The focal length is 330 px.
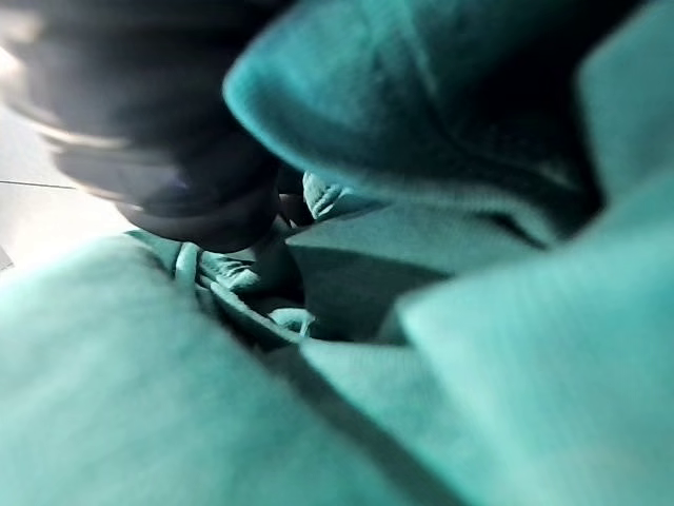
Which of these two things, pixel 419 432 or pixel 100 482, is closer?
pixel 419 432

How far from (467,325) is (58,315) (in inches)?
3.73

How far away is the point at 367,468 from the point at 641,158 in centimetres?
7.7

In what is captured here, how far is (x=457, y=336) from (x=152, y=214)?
0.076 metres

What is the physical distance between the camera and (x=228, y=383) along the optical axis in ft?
0.219

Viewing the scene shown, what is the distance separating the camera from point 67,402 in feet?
0.212

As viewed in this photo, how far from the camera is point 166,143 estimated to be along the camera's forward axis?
0.066 meters

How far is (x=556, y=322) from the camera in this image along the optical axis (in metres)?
0.062

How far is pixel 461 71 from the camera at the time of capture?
0.076 m

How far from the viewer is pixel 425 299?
0.049 meters

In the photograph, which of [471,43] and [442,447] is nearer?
[442,447]

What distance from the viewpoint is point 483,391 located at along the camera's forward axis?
0.069 meters

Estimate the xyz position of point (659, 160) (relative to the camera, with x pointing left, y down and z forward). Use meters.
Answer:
(-0.063, -0.020, 0.061)

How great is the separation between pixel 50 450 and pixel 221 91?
9.3 cm

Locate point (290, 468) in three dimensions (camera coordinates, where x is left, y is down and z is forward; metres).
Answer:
(0.005, 0.034, 0.057)

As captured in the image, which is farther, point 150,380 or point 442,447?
point 150,380

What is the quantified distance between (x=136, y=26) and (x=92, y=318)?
0.063 metres

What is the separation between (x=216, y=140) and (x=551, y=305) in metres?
0.074

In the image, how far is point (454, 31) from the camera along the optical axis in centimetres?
7.1

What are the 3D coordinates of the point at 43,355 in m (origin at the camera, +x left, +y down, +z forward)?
(0.060, 0.019, 0.071)

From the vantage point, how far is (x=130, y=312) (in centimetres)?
7.9
